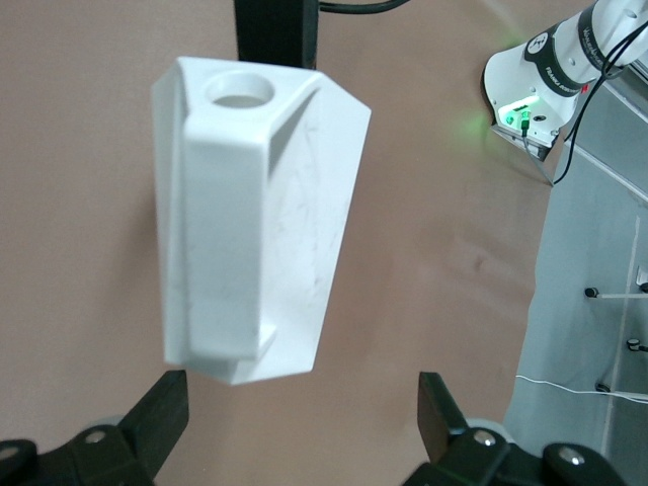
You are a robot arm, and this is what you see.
- In three-dimensional space, how far apart are the surface at (139, 240) and the surface at (138, 138)?
- It comes to 0.136 metres.
- Along the viewing direction, how far away is the surface at (127, 450)?
- Estimated at 0.099 metres.
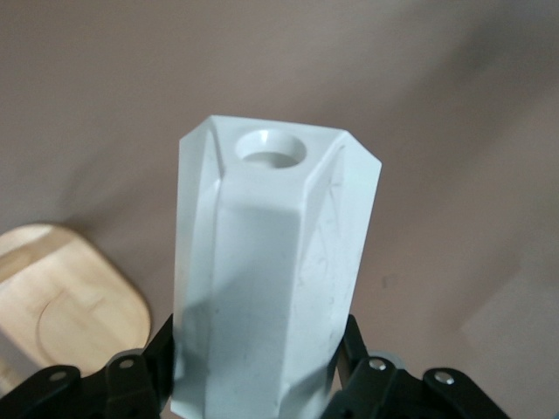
- In three-dimensional space, how far apart are the surface at (410, 292) and the surface at (466, 372)?
- It comes to 0.217 metres.
- Along the viewing direction, how far away is the surface at (356, 97)?
- Estimated at 0.489 metres.
